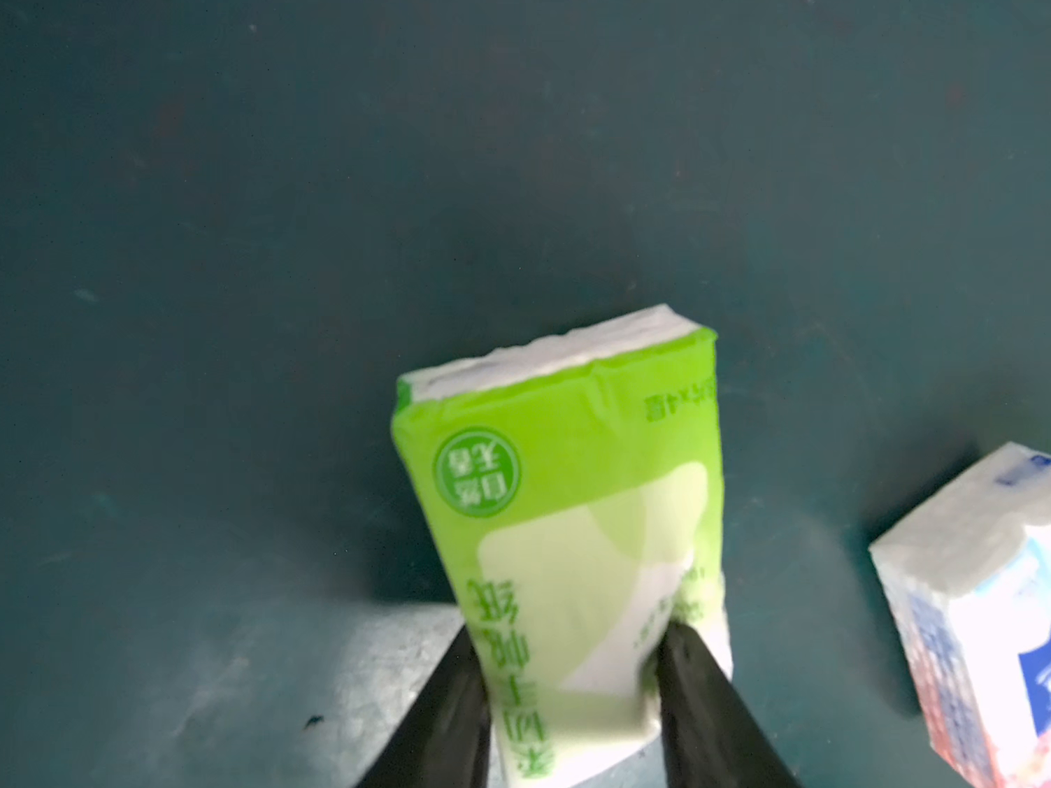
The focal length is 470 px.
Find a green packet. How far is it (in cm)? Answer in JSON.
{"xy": [561, 442], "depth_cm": 7.0}
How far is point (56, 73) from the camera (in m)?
0.072
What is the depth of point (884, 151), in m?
0.107
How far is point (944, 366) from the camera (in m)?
0.122
